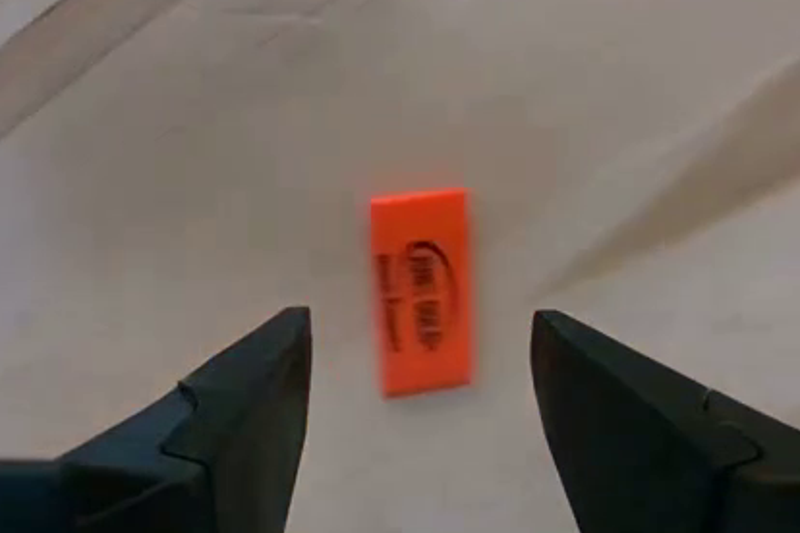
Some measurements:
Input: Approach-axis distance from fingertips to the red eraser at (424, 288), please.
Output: 3.5 cm
